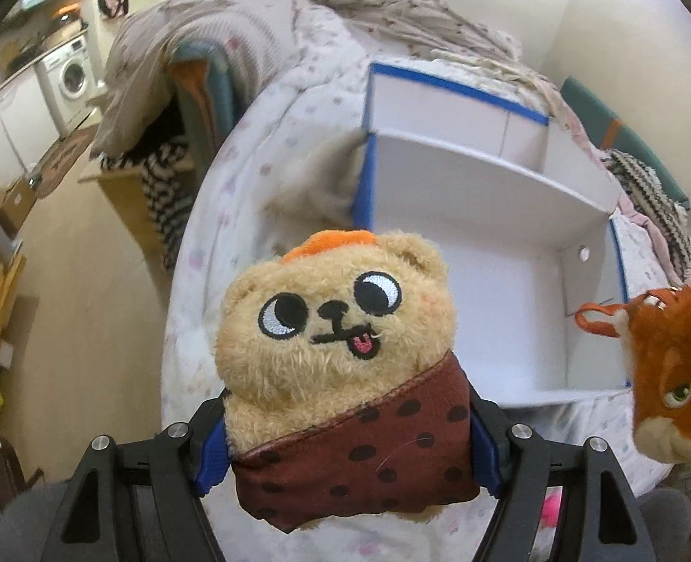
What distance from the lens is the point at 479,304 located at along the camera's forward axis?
13.33 inches

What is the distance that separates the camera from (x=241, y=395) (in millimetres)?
80

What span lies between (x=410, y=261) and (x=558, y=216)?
34.0 cm

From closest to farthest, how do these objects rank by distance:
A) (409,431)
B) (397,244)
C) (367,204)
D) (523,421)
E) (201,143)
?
(409,431), (397,244), (367,204), (523,421), (201,143)

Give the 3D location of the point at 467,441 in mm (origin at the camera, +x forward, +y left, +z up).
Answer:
(75, -38, -49)

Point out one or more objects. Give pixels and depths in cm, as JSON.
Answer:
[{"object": "cream plush", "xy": [319, 182], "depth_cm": 34.4}, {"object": "tan bear plush", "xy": [333, 310], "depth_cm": 8.3}]

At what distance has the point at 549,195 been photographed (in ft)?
0.905

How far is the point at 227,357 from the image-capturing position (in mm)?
81

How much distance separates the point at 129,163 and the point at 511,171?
0.742 m

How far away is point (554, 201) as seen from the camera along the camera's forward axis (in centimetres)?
28.1

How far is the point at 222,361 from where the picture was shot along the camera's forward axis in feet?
0.267

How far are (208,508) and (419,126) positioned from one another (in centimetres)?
57.7

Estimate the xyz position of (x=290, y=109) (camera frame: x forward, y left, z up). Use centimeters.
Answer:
(50.9, 10.9, 34.4)

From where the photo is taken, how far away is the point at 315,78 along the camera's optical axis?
0.553m

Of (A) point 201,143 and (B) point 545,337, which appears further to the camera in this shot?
(A) point 201,143

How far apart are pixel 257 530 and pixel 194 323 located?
0.745 feet

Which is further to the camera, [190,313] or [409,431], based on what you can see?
[190,313]

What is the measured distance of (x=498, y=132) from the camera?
42.2 centimetres
